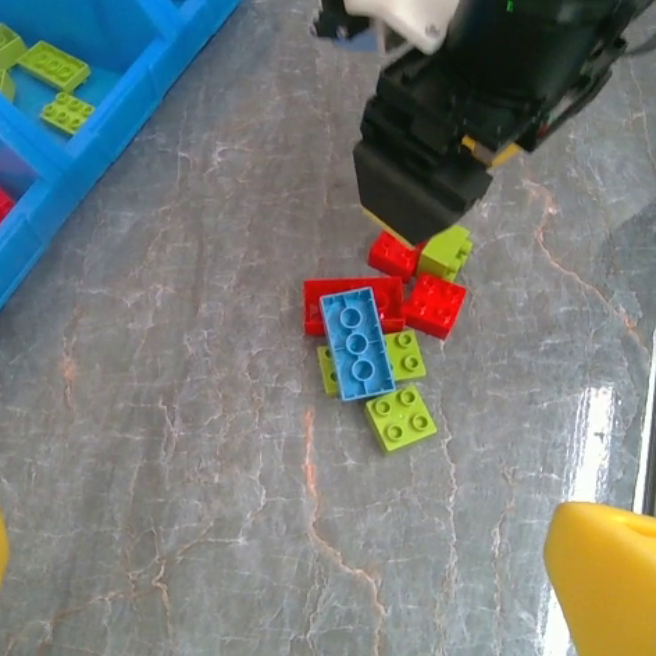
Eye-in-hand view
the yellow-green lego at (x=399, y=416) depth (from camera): 12.7 in.
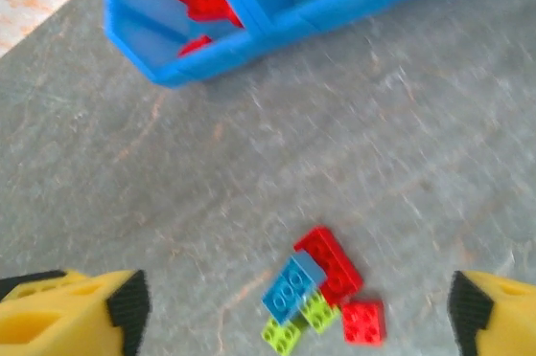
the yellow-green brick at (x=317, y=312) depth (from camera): 13.3 in.
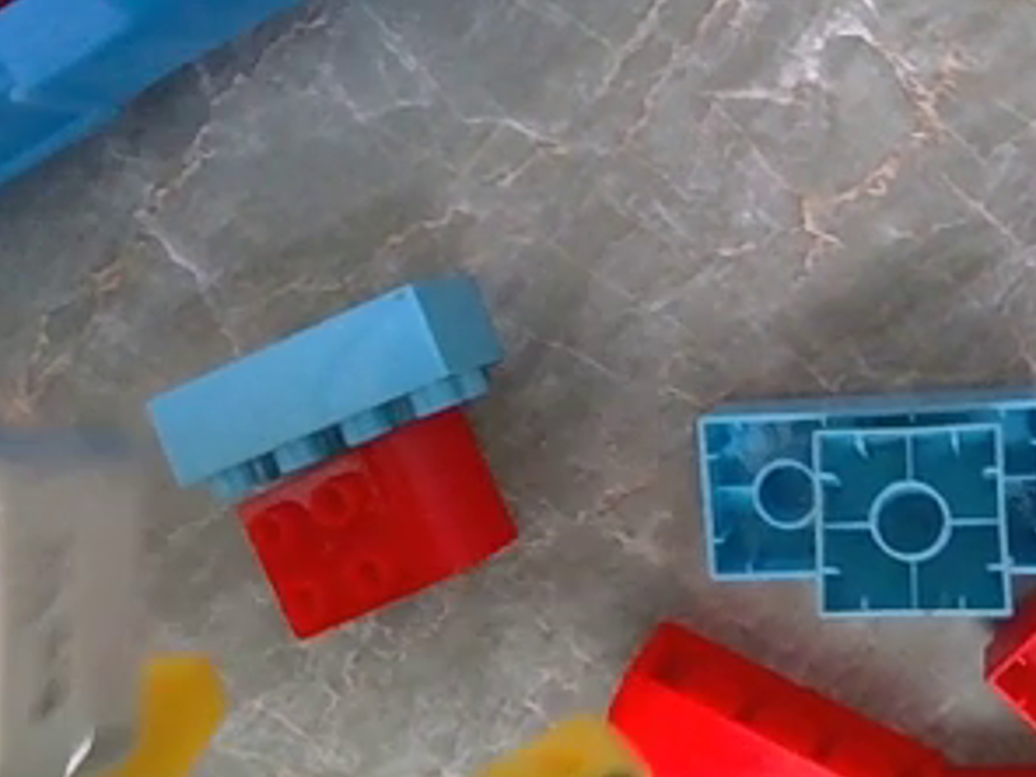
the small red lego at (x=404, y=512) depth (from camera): 11.0 in.
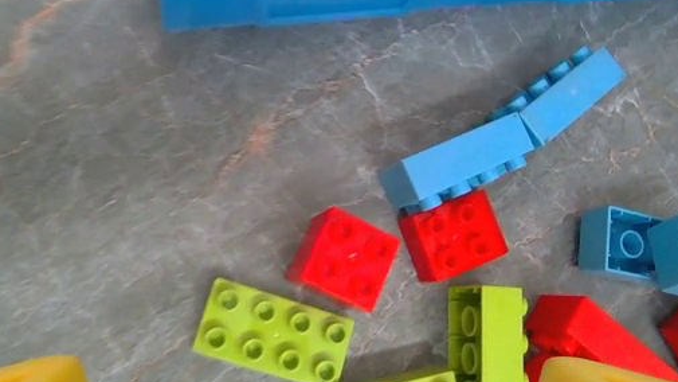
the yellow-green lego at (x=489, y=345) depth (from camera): 8.6 in.
